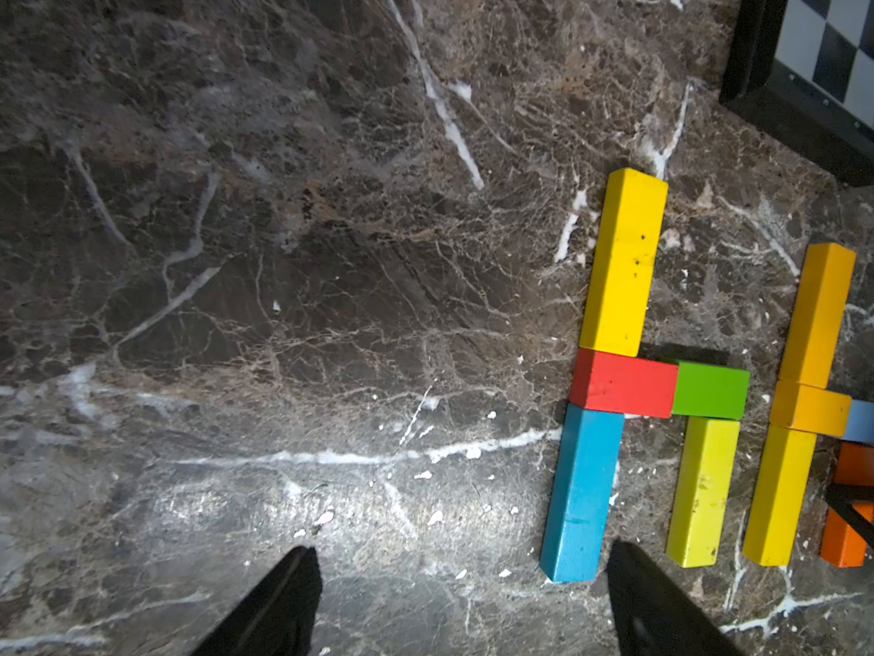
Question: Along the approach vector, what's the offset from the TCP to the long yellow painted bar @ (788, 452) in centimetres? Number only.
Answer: 14

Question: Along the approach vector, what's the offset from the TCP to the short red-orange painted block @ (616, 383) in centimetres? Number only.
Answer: 12

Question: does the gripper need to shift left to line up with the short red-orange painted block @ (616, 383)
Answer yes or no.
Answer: No.

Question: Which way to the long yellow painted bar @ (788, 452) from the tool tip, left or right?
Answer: right

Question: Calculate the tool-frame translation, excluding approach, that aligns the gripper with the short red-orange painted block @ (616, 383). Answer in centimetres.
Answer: right by 9, down by 3

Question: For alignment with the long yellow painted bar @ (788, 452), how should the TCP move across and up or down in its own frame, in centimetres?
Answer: right by 22, down by 10

